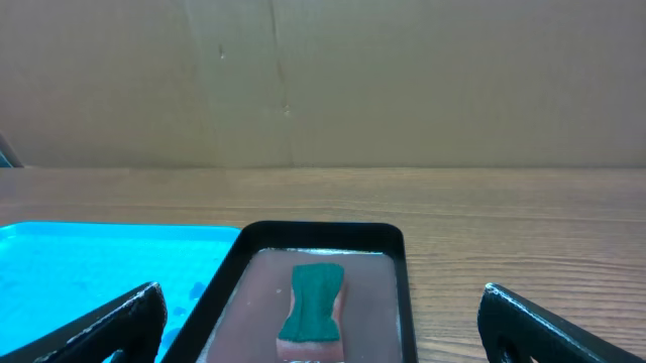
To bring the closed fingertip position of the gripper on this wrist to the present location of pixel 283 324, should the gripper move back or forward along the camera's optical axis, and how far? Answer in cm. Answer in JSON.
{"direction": "forward", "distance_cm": 21.4}

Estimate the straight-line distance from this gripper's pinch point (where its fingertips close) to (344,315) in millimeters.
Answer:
239

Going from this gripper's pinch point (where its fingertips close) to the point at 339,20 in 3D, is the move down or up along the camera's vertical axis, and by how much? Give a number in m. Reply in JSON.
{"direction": "up", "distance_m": 0.288}

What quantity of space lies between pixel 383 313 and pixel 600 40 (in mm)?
504

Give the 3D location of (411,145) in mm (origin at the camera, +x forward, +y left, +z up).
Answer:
(597, -166, 63)

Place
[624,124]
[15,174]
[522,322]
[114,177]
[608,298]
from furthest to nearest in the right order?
1. [15,174]
2. [114,177]
3. [624,124]
4. [608,298]
5. [522,322]

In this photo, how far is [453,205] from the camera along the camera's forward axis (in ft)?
1.58

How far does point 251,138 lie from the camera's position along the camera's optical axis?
25.39 inches

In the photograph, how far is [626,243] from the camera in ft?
1.24

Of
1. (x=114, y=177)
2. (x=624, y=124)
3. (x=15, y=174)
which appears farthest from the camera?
(x=15, y=174)

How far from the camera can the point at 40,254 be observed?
44.1cm

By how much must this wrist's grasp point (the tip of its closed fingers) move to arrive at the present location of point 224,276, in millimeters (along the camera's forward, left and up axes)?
(247, 100, -66)

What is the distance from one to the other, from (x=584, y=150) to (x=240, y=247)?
0.58 m

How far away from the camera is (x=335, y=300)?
0.977 ft

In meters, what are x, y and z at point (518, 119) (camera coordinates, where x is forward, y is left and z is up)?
(0.543, -0.331, 0.101)

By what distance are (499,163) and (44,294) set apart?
68.8 cm

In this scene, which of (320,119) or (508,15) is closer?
(508,15)

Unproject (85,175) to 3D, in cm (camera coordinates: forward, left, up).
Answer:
(70.3, 50.9, 0.9)

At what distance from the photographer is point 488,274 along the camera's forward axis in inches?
13.73

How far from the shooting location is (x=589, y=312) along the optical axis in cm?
29.7

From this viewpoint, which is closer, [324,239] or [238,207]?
[324,239]

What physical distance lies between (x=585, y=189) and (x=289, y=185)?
47.0cm

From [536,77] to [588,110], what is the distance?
0.10 meters

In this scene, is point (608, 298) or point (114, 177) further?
point (114, 177)

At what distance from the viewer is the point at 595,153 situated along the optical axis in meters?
0.55

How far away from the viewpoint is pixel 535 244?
0.39 meters

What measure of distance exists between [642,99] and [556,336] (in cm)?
64.1
